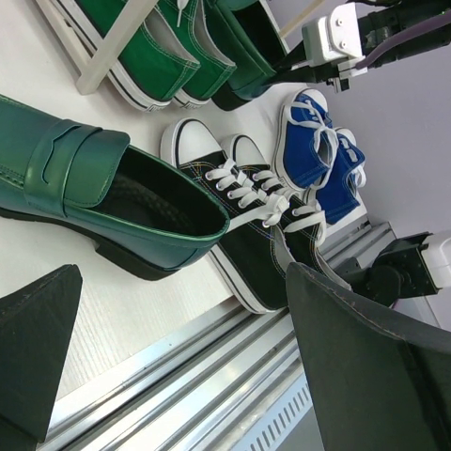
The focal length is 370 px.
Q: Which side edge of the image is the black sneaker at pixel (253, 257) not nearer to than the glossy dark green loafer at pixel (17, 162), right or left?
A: left
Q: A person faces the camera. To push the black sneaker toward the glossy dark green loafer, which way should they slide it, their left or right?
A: right
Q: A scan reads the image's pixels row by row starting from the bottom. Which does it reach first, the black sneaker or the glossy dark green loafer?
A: the black sneaker
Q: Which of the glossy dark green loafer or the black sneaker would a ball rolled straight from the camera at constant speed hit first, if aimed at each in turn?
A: the glossy dark green loafer
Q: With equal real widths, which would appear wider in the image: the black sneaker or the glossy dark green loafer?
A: the glossy dark green loafer
